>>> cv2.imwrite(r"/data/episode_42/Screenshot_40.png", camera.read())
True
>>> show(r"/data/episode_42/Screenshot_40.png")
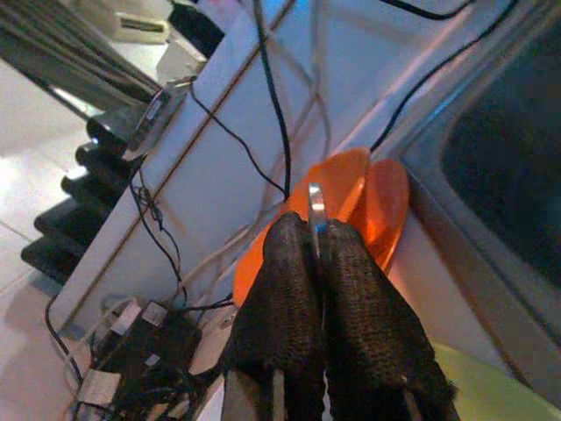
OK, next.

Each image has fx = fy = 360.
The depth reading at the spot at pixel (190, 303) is 59 centimeters.
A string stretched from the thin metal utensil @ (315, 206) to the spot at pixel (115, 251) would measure 56 centimeters.
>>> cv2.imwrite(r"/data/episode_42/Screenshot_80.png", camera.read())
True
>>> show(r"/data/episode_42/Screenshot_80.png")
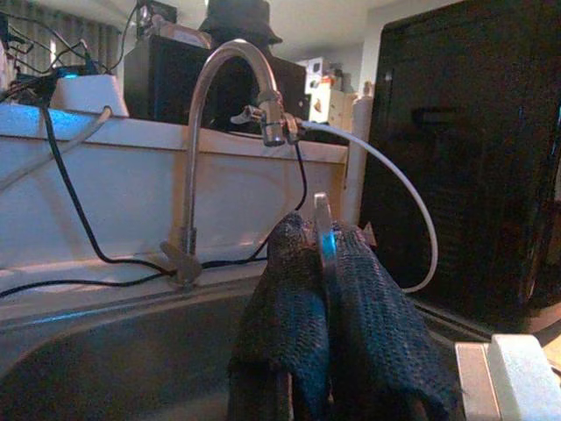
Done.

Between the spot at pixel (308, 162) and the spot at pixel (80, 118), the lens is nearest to the spot at pixel (80, 118).
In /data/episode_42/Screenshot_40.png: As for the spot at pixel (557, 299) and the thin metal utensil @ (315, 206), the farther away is the spot at pixel (557, 299).
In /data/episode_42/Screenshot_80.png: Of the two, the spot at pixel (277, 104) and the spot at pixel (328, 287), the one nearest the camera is the spot at pixel (328, 287).
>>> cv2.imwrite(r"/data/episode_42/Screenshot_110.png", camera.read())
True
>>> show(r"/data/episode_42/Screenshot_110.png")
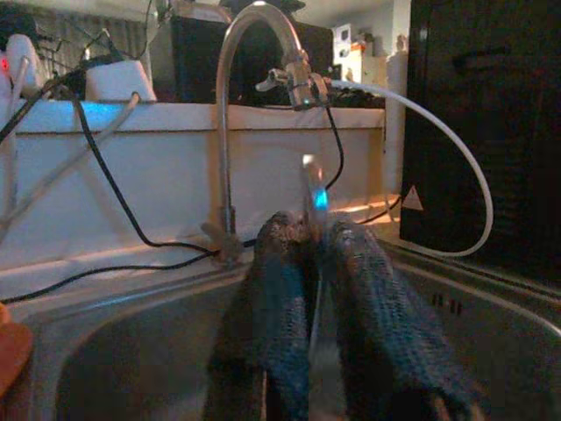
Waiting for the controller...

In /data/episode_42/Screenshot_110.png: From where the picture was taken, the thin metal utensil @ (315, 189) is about 9 centimeters away.
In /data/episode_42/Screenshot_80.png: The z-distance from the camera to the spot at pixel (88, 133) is 41 centimeters.
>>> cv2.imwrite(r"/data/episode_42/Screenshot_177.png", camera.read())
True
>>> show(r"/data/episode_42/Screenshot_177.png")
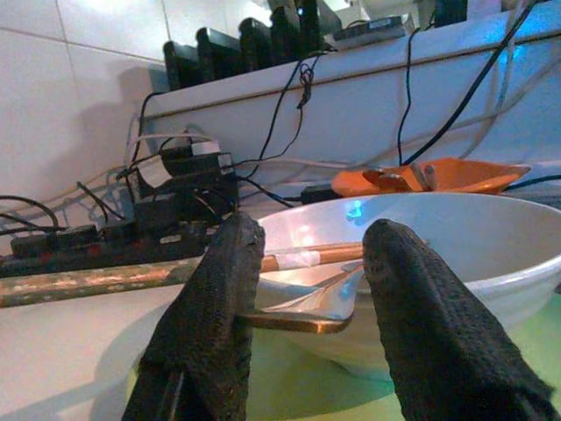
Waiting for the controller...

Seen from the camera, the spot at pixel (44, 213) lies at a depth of 53 centimeters.
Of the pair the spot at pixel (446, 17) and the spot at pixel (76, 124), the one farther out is the spot at pixel (76, 124).
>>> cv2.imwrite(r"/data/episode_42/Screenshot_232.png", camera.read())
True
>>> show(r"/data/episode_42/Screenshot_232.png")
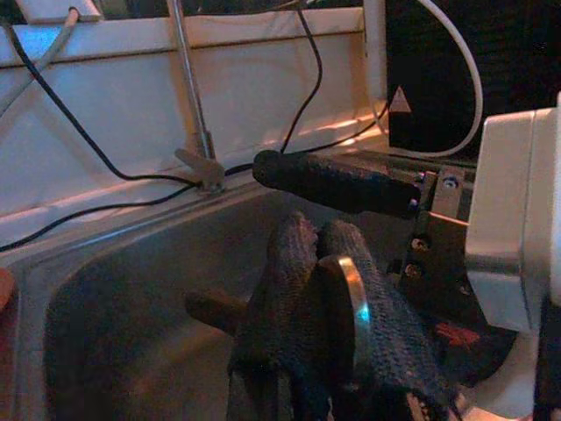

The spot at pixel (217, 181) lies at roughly 47 centimeters from the camera.
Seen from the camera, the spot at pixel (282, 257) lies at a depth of 7 centimeters.
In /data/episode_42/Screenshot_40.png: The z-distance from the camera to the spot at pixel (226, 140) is 47 centimeters.
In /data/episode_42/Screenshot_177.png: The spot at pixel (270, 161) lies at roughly 62 centimeters from the camera.
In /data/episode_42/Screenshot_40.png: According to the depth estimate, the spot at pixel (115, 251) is 57 centimeters from the camera.
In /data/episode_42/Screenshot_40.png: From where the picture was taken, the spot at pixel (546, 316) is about 15 centimeters away.
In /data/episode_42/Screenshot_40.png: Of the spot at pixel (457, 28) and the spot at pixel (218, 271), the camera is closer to the spot at pixel (457, 28).
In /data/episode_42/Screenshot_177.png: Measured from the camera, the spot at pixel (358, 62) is 52 centimeters away.
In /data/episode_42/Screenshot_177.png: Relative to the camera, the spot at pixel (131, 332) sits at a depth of 26 centimeters.
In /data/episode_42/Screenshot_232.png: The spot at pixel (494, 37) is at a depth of 41 centimeters.
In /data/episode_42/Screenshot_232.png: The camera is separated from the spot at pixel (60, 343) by 28 centimeters.
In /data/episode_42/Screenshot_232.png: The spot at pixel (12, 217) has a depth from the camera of 42 centimeters.
